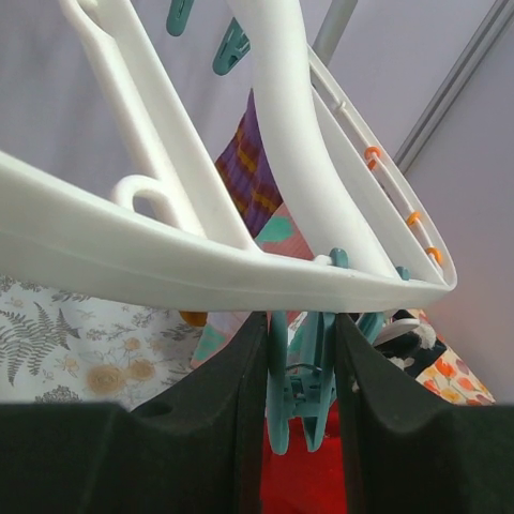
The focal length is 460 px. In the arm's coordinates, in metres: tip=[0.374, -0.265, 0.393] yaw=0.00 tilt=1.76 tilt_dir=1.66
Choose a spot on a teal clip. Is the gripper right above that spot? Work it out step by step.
Teal clip: pixel (233, 45)
Spot straight below the gripper: (304, 319)
Gap right in the image: about -0.063 m
Gap up in the image: about 0.326 m
Image right, in the arm's axes = (cos(yaw), sin(yaw)) = (cos(0.00), sin(0.00)) = (1.000, 0.000)
Image up, in the arm's axes = (-sin(yaw), cos(yaw)) = (0.000, 1.000)
Move = gap right * image right + gap up * image up = -0.063 * (1.000, 0.000) + 0.326 * (0.000, 1.000) = (-0.063, 0.326) m
New position = tip + move = (0.374, -0.265) + (-0.063, 0.326) = (0.311, 0.061) m
Length of the move = sqrt((-0.063)^2 + 0.326^2) = 0.332 m
Lined up (within 0.02 m)? 0.332 >= 0.02, so no
